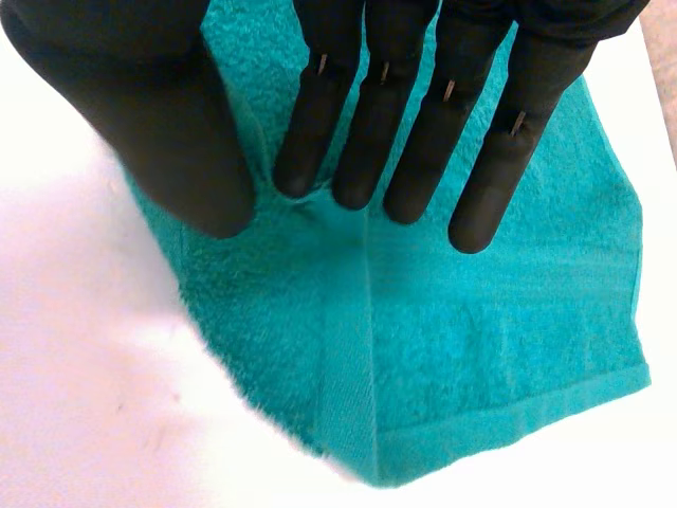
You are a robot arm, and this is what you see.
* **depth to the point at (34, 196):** 11.7cm.
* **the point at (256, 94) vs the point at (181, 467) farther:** The point at (256, 94).
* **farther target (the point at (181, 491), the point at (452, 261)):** The point at (452, 261).
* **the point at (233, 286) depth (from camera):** 13.8cm.
